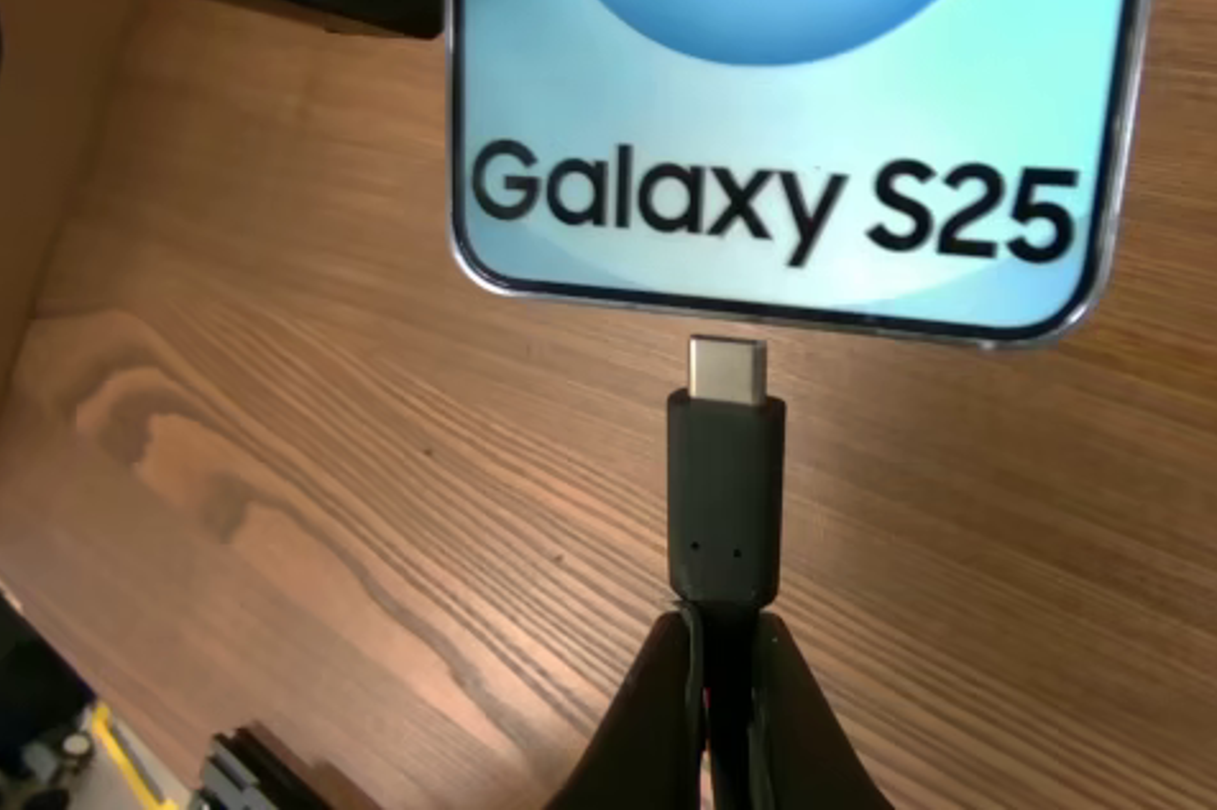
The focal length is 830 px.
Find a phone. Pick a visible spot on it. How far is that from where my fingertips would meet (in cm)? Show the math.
Where the fingertips would meet: pixel (721, 652), depth ≈ 9.5 cm
Phone: pixel (796, 83), depth ≈ 7.2 cm
Ahead = object depth - fingertip depth = 7.2 - 9.5 = -2.3 cm
Right of the fingertips ≈ 0.7 cm
Down from the fingertips ≈ -5.8 cm
Straight-line distance = sqrt(ahead^2 + right^2 + down^2) = sqrt((-2.3)^2 + 0.7^2 + (-5.8)^2) = 6.3 cm
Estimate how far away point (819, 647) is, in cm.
33.7
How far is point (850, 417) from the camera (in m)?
0.347
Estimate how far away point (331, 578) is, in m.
0.468
